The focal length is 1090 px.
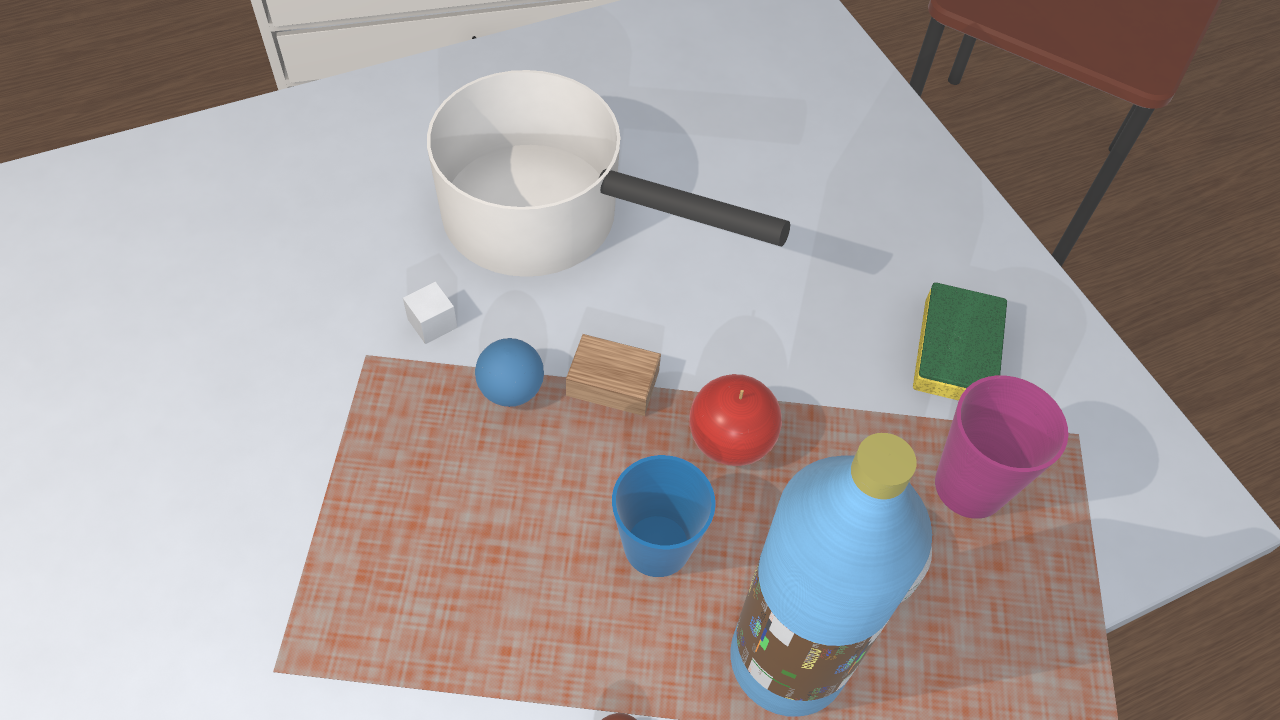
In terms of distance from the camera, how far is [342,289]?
0.98m

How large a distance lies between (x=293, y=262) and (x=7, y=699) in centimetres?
41.8

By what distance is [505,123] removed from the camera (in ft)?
3.44

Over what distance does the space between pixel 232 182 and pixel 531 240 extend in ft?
1.03

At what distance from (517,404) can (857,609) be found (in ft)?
1.24

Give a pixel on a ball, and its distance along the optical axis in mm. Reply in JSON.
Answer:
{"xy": [509, 372], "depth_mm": 873}

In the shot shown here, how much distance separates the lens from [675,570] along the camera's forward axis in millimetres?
832

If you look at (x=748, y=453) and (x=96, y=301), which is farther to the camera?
(x=96, y=301)

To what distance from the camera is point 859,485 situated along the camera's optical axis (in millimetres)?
555

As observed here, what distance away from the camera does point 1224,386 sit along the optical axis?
6.683 feet

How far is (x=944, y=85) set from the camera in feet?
8.06

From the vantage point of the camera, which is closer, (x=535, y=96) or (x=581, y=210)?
(x=581, y=210)

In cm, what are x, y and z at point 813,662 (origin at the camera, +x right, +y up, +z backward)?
(10.9, -19.0, -68.3)

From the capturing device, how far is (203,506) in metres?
0.85

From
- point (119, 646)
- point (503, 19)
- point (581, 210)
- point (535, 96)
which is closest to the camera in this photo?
point (119, 646)

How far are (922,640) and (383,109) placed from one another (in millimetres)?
721

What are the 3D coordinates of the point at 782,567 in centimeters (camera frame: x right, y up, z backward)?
(8.1, -11.8, -61.8)

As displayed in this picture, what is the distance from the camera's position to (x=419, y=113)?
3.612 ft
